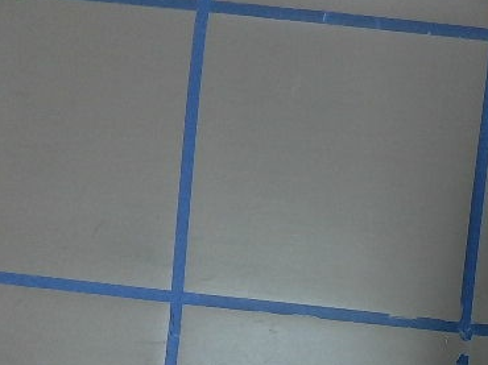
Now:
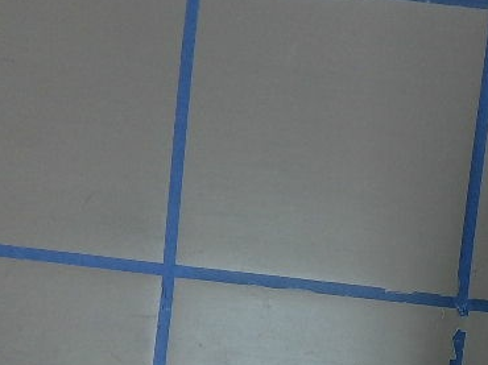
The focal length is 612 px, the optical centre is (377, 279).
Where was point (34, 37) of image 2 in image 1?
[45, 71]
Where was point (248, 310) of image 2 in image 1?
[255, 336]
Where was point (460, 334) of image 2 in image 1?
[464, 358]
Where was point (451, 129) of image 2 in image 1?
[453, 158]
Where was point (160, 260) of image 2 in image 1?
[168, 287]
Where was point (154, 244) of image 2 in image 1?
[163, 272]
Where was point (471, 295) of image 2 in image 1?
[474, 320]
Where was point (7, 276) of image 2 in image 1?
[18, 304]
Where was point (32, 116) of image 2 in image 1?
[43, 148]
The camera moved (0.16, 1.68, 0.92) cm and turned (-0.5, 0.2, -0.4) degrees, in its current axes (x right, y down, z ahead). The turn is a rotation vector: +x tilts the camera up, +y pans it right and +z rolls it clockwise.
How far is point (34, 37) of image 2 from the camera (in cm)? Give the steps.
Match in image 1: (45, 71)
Lens distortion: small
Corrected for the turn = (45, 71) rotated by (0.5, -0.2, 0.4) degrees = (43, 62)
Parallax in y = 62 − 37 = 25 px
Pixels from centre = 62 − 279 = -217 px
Depth = (focal length × move down − pixels from centre × move ahead) ÷ parallax = (612 × 1.68 − (-217) × 0.92) ÷ 25 = (1028.16 − (-199.64)) ÷ 25 = 1227.8 ÷ 25 = 49.1 cm
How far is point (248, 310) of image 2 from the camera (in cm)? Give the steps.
Match in image 1: (255, 336)
Lens distortion: small
Corrected for the turn = (255, 336) rotated by (0.5, -0.2, 0.4) degrees = (252, 330)
Parallax in y = 330 − 310 = 20 px
Pixels from centre = 330 − 279 = 51 px
Depth = (focal length × move down − pixels from centre × move ahead) ÷ parallax = (612 × 1.68 − 51 × 0.92) ÷ 20 = (1028.16 − 46.92) ÷ 20 = 981.24 ÷ 20 = 49.1 cm
